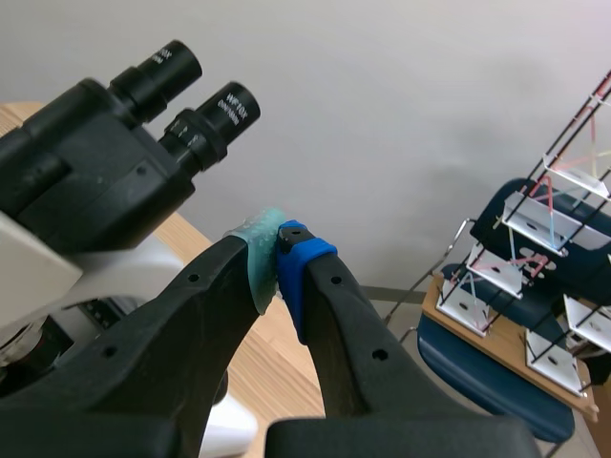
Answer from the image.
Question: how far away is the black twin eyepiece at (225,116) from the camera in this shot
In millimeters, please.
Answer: 214

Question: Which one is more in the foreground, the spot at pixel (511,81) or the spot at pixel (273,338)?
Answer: spot at pixel (273,338)

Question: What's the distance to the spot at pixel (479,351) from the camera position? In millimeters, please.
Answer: 1033

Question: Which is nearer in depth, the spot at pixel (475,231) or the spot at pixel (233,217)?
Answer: spot at pixel (475,231)

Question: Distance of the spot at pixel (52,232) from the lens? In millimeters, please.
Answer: 168

